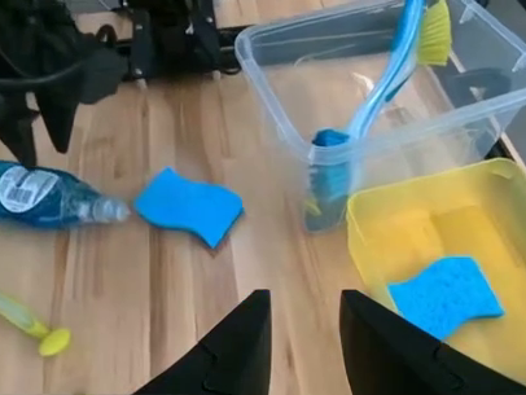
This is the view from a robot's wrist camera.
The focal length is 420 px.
**Question:** Which border of the frame, left or right, lies furthest from the blue sponge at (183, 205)?
[A] left
[B] right
**Answer:** [B]

**Question:** To put the yellow bin at (474, 211) at the image centre by turning the camera, should the camera turn left or right?
[A] left
[B] right
**Answer:** [B]

